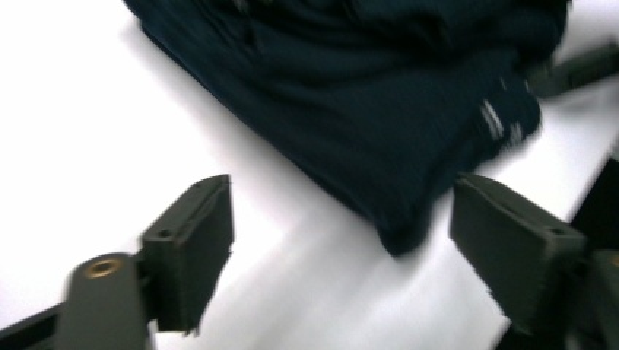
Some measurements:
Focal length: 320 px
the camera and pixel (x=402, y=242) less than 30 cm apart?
Yes
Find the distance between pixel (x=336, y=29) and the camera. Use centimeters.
16.4 cm
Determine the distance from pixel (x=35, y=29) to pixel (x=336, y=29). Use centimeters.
20.4 cm
